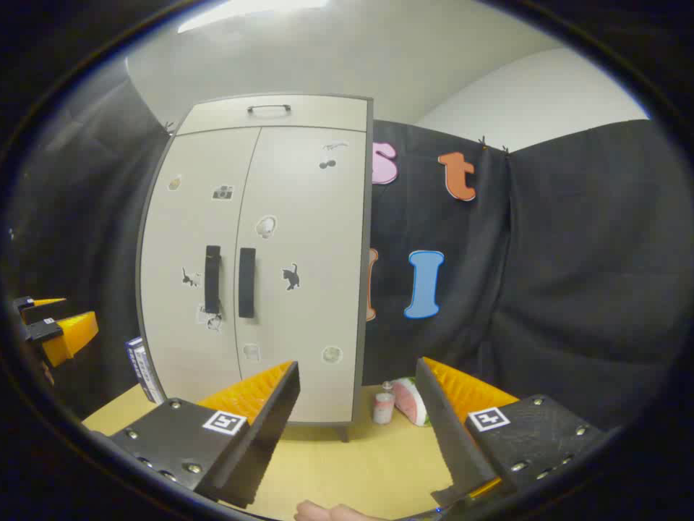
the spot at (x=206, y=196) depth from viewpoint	444 millimetres
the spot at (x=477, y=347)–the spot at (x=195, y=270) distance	1016 millimetres
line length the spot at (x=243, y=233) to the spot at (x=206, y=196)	153 millimetres
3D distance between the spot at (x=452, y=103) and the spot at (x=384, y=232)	1481 millimetres
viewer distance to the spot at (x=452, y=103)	1240 millimetres
